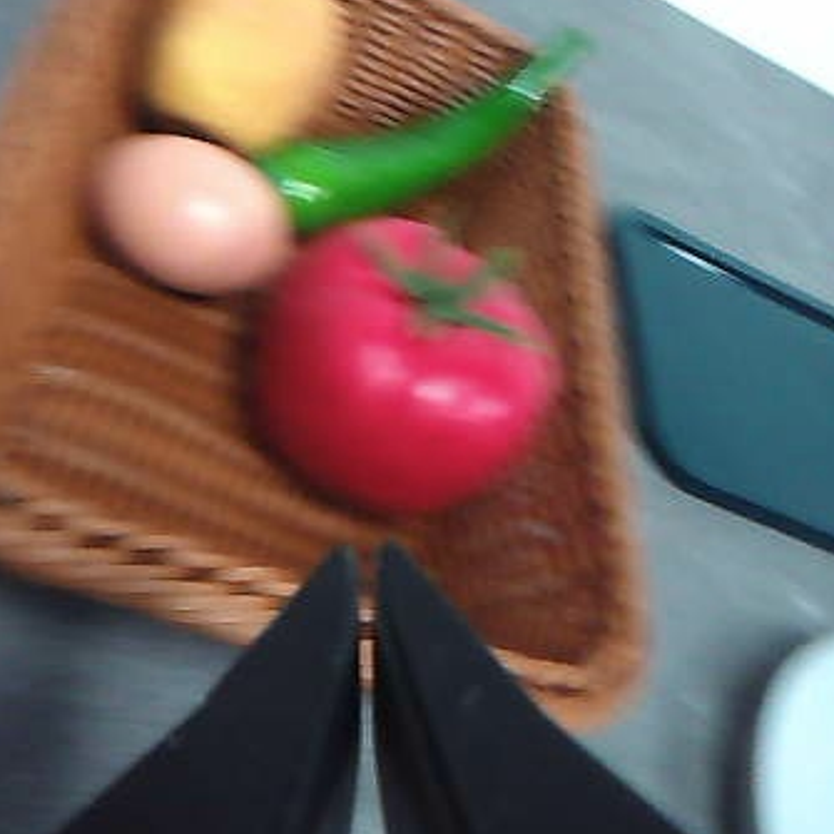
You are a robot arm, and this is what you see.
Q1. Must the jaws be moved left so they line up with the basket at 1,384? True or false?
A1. True

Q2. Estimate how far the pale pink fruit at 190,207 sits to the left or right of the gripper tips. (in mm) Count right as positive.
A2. -52

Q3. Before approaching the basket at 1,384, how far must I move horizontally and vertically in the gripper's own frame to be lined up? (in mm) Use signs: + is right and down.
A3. -94, 48

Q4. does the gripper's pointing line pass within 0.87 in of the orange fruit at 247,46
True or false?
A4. False

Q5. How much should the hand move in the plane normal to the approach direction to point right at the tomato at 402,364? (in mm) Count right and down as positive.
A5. 8, 44

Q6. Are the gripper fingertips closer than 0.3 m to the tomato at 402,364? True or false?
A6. True

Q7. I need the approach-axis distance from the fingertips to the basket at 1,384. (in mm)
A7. 158

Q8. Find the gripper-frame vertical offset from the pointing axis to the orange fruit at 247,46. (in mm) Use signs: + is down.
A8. -23

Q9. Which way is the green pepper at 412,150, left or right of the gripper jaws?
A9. right

